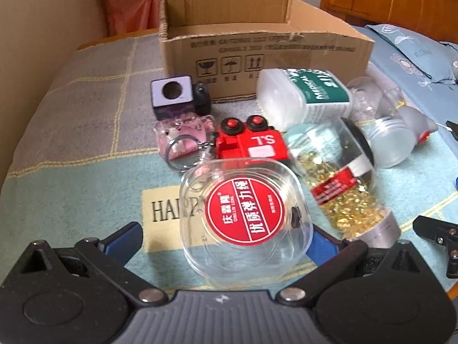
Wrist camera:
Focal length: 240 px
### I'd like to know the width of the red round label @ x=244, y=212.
4.4 centimeters

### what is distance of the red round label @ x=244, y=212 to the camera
12.9 centimeters

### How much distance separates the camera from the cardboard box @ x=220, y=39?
19.5 centimeters

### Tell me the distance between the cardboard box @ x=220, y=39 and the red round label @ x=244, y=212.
15.4 centimeters

